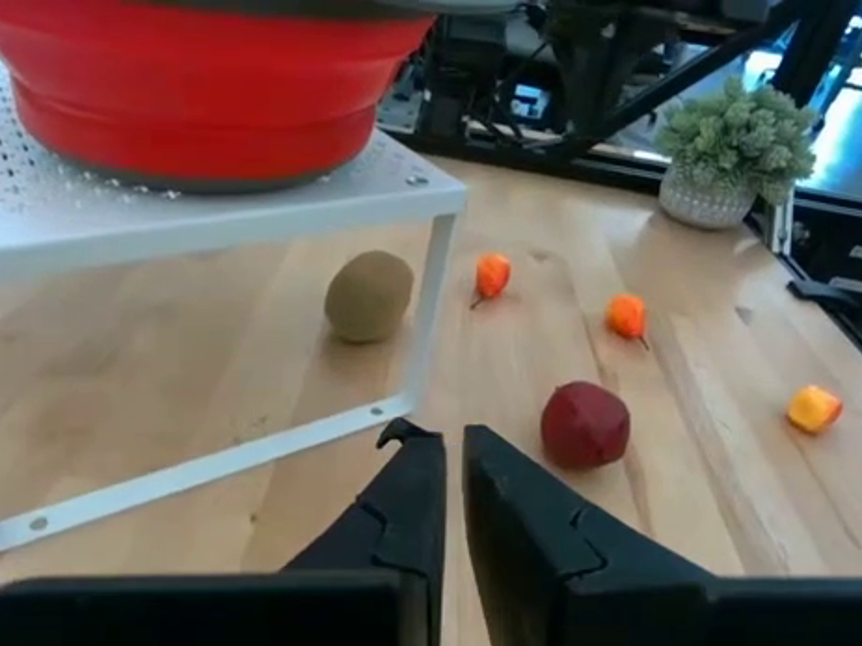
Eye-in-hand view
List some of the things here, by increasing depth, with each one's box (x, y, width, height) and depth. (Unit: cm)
dark red beet: [542, 382, 89, 87], 30.8 cm
brown kiwi: [324, 249, 89, 95], 37.1 cm
green potted plant: [657, 78, 158, 151], 57.3 cm

